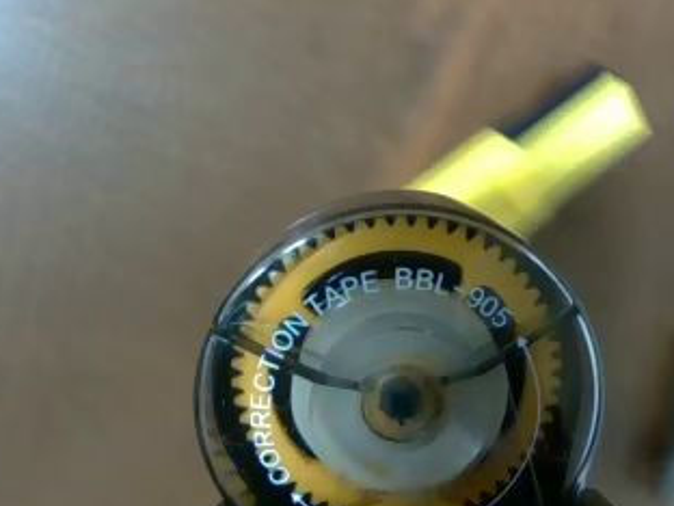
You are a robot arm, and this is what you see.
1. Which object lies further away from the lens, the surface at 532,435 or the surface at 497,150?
the surface at 497,150
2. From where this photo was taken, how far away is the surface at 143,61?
6.4 inches
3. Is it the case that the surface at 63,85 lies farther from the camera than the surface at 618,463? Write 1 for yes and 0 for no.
0
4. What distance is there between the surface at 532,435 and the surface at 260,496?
1.3 inches
